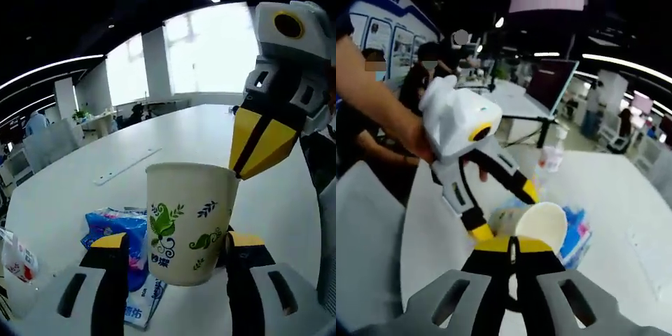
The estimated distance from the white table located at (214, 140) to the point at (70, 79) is 6.07 m.
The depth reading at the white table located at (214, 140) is 0.61 m.
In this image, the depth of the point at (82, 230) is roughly 0.27 m.
